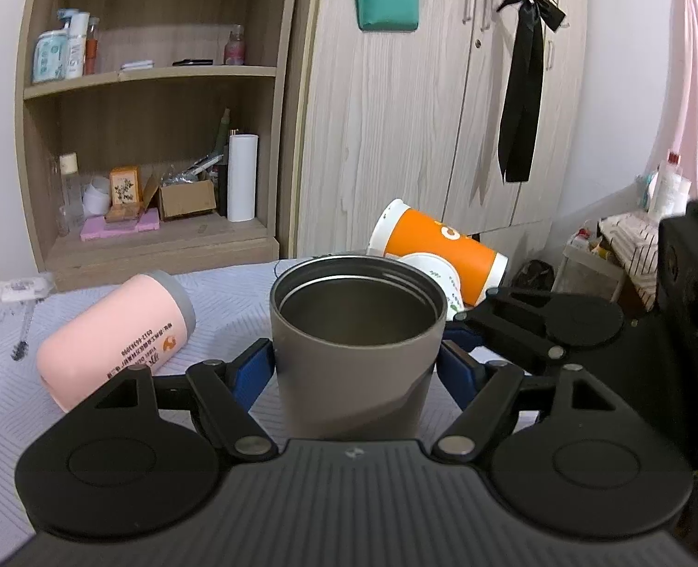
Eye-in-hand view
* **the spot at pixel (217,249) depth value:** 0.599 metres
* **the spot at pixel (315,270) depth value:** 0.158 metres
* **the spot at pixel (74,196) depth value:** 0.535 metres
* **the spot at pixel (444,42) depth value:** 0.572 metres
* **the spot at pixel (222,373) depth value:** 0.105 metres
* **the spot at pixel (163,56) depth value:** 0.585 metres
